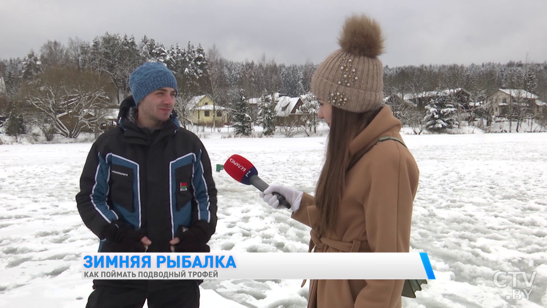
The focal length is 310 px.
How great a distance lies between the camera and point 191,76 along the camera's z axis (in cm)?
4909

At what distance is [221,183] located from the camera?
27.3 ft

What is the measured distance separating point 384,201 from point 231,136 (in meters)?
31.6

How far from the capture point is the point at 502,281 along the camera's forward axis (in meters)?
3.35

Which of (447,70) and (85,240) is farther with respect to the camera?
(447,70)

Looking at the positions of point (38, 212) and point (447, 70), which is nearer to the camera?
point (38, 212)

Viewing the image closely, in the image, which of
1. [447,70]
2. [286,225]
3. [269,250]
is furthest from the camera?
[447,70]

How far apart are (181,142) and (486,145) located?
20.2 metres

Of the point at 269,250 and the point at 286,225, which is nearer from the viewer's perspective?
the point at 269,250

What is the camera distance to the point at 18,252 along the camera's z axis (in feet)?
13.2

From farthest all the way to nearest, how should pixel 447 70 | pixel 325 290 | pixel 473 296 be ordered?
pixel 447 70
pixel 473 296
pixel 325 290

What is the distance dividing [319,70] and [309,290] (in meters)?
1.18

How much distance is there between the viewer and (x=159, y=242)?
1978mm

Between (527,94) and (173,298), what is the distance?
197ft

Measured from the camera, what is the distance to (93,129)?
28.2 meters

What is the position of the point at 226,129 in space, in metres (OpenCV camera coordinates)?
(-6.32, -3.25, 41.81)

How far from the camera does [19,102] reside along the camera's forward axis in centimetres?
2778

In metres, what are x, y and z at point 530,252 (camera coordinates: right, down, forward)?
(3.33, 1.28, 4.01)

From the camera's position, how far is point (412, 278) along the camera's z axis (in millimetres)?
1246

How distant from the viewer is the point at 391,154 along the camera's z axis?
1275mm

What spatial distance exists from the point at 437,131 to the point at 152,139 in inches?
1613

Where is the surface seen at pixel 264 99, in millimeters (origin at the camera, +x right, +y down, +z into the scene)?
(-1061, -6418, 36656)

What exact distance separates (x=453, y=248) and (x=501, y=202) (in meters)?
2.94
